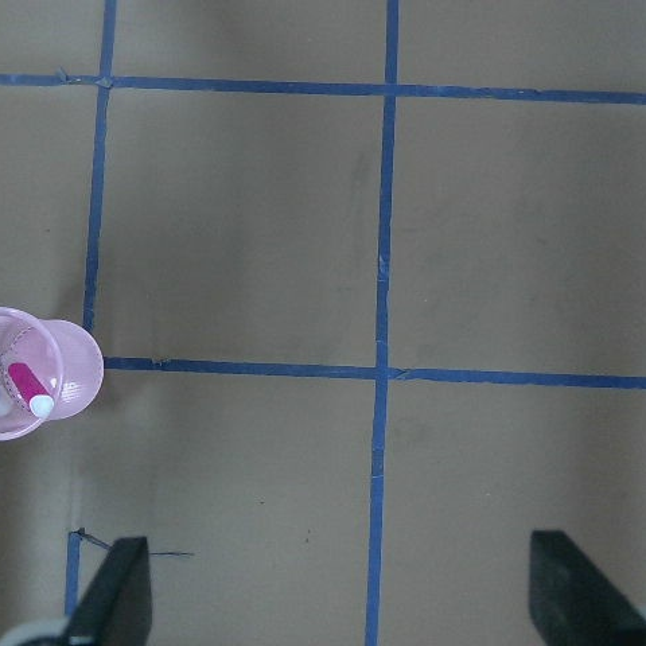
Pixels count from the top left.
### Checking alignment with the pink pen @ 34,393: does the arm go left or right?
Left

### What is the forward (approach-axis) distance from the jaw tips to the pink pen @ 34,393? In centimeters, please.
Roughly 28.4 centimetres

